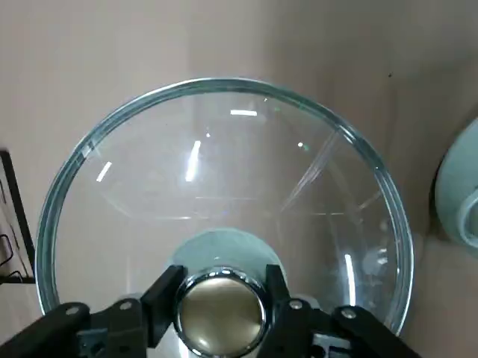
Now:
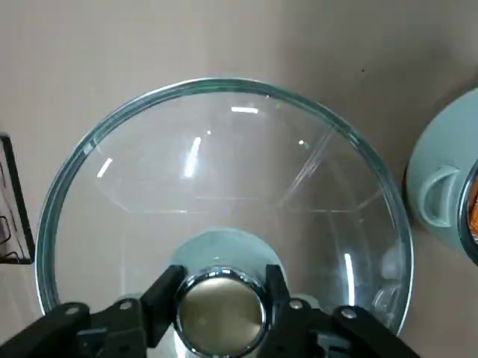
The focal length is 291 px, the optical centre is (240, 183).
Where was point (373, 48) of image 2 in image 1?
[401, 52]
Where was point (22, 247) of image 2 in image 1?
[25, 264]
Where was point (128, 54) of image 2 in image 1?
[134, 61]
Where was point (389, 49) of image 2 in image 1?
[419, 53]
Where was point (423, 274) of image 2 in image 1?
[449, 288]
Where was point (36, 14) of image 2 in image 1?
[34, 20]
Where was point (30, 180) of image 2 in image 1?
[32, 196]
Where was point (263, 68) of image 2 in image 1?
[281, 76]
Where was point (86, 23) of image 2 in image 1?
[89, 29]
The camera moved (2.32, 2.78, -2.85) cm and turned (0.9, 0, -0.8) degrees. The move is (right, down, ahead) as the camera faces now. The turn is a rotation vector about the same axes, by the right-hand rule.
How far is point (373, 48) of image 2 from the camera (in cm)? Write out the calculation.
Match in image 1: (401, 52)
Lens distortion: small
Without the rotation = (401, 52) rotated by (-0.9, 0, 0.8) degrees = (402, 60)
Shift in x = 402 - 373 = 29 px
Pixels from centre = 402 - 240 = 162 px
Depth = (focal length * move right - pixels from centre * move ahead) / shift = (291 * 2.32 - 162 * (-2.85)) / 29 = (675.12 - (-461.7)) / 29 = 1136.82 / 29 = 39.2 cm
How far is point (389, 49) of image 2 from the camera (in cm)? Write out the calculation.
Match in image 1: (419, 53)
Lens distortion: small
Without the rotation = (419, 53) rotated by (-0.9, 0, 0.8) degrees = (420, 61)
Shift in x = 420 - 389 = 31 px
Pixels from centre = 420 - 240 = 180 px
Depth = (focal length * move right - pixels from centre * move ahead) / shift = (291 * 2.32 - 180 * (-2.85)) / 31 = (675.12 - (-513)) / 31 = 1188.12 / 31 = 38.3 cm
